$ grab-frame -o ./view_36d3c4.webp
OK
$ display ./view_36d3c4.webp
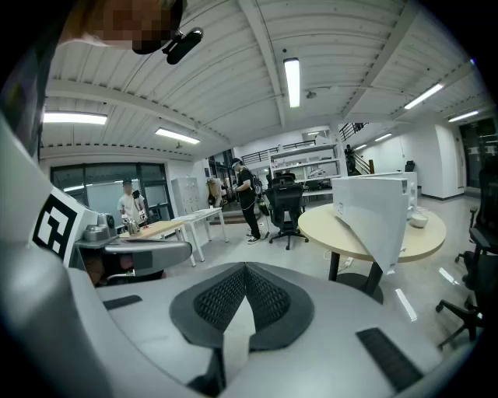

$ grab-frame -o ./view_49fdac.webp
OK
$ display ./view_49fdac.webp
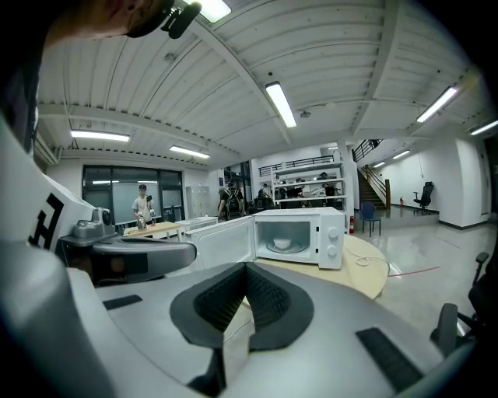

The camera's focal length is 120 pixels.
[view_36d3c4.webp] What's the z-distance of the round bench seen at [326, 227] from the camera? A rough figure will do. 2 feet
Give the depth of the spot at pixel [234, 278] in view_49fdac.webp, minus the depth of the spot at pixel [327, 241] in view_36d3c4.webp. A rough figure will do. -1 foot
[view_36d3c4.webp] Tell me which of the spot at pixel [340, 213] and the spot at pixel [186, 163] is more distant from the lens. The spot at pixel [186, 163]
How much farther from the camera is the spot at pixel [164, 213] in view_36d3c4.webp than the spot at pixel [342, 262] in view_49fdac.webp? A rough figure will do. 11 feet
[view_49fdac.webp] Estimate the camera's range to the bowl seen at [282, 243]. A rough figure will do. 2 feet
